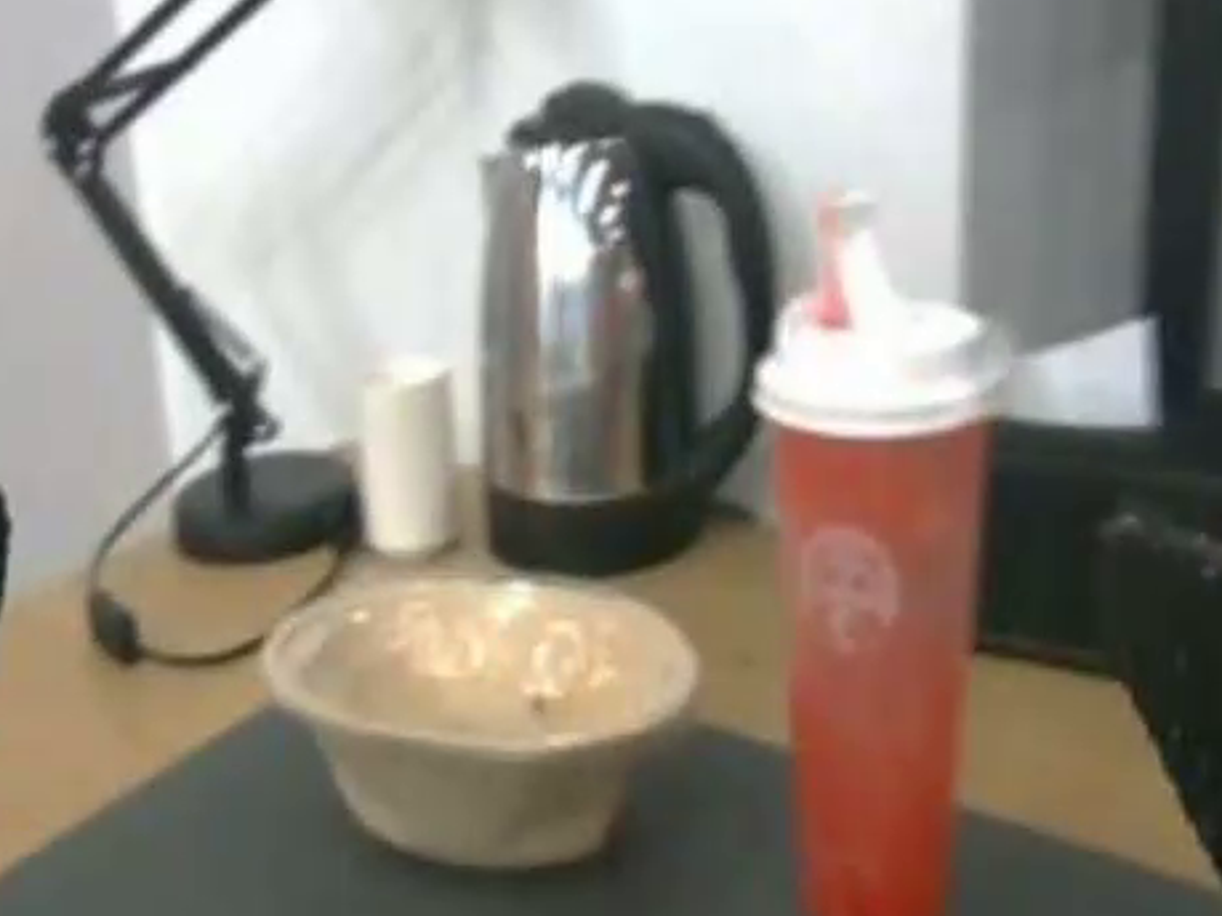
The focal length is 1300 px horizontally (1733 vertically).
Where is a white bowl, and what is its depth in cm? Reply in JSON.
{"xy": [437, 669], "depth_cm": 67.4}
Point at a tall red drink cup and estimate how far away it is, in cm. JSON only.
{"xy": [882, 382], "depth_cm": 45.4}
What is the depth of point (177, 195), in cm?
129.7
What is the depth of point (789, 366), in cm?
48.2
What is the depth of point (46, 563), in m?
1.346
